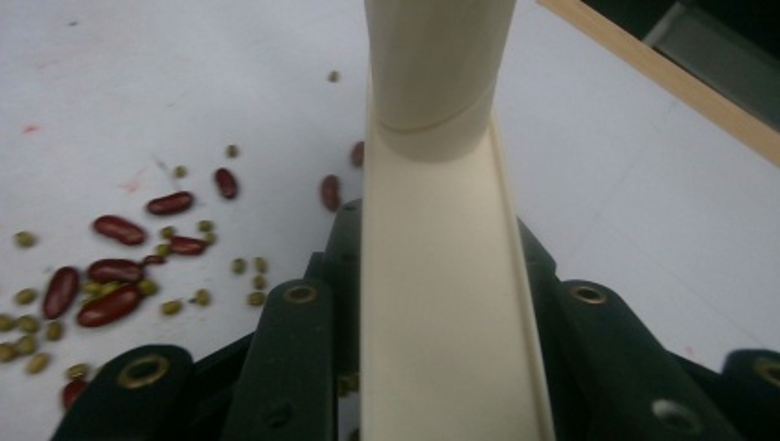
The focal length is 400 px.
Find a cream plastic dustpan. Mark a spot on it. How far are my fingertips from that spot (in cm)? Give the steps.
Where the fingertips would meet: at (421, 243), depth: about 11.2 cm
Cream plastic dustpan: at (453, 386), depth: about 6.5 cm
Ahead = object depth - fingertip depth = 6.5 - 11.2 = -4.7 cm
Right of the fingertips: about 0.2 cm
Down from the fingertips: about 2.1 cm
Straight-line distance = sqrt(ahead^2 + right^2 + down^2) = sqrt((-4.7)^2 + 0.2^2 + 2.1^2) = 5.2 cm
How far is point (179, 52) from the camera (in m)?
0.183
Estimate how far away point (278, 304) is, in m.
0.070
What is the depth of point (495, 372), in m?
0.066
